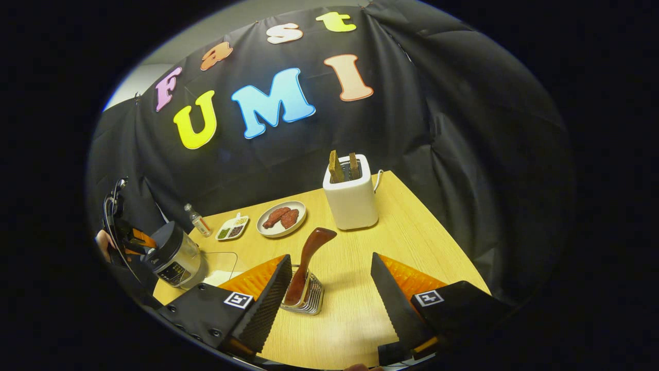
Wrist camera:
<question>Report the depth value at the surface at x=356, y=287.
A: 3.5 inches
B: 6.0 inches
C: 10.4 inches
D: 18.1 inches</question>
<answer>C</answer>
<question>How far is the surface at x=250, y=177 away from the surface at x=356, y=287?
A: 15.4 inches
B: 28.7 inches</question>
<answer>B</answer>
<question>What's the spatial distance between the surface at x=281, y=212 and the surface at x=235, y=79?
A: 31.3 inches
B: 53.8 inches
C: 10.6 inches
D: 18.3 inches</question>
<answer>A</answer>
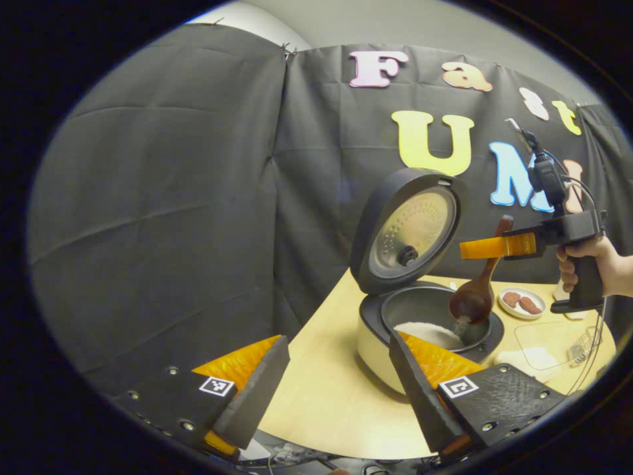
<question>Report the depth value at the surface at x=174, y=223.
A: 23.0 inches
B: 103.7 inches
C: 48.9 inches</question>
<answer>A</answer>
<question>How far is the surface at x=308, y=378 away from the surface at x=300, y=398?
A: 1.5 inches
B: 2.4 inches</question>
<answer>B</answer>
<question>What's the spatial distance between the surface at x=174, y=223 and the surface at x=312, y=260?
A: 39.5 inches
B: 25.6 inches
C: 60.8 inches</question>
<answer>B</answer>
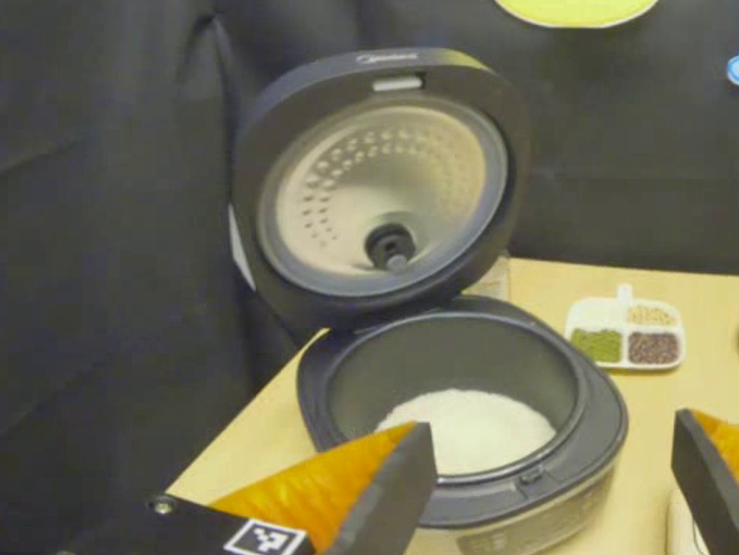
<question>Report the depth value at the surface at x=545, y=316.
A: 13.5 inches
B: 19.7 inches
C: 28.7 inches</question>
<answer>C</answer>
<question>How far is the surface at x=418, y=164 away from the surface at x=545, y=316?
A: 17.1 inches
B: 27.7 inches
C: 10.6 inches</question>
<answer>A</answer>
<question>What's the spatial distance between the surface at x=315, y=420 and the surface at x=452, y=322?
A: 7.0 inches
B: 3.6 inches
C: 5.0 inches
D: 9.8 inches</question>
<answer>A</answer>
